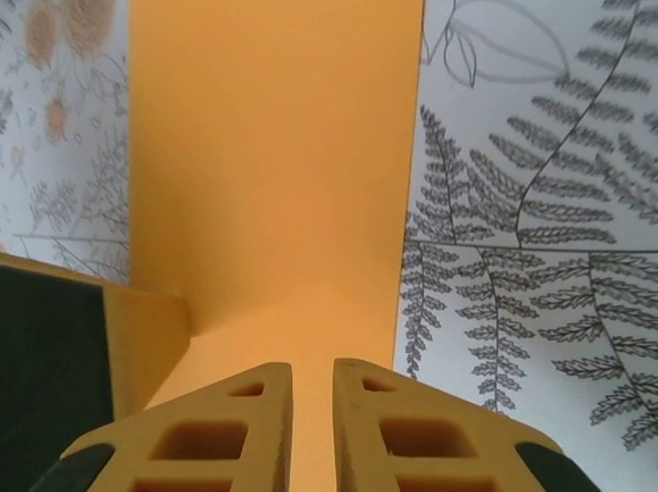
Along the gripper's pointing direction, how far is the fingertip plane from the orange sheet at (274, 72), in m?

I'd say 0.068 meters.

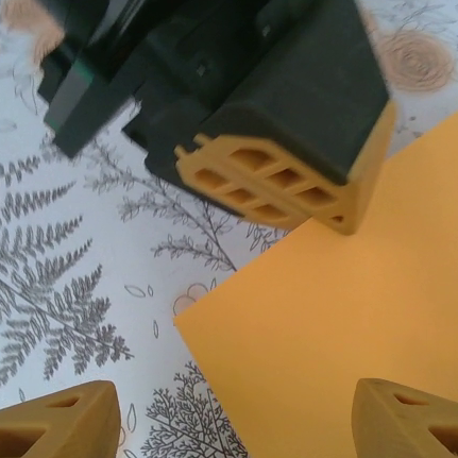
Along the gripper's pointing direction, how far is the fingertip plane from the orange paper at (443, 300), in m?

I'd say 0.051 meters.

